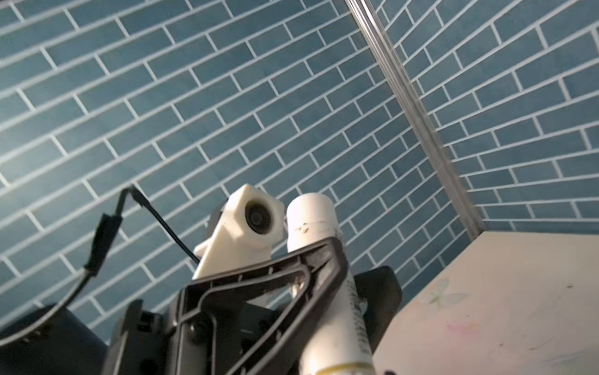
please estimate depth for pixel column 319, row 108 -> It's about 70.1 cm away.
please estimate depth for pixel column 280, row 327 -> It's about 10.3 cm away.
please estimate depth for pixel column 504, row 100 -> It's about 54.4 cm away.
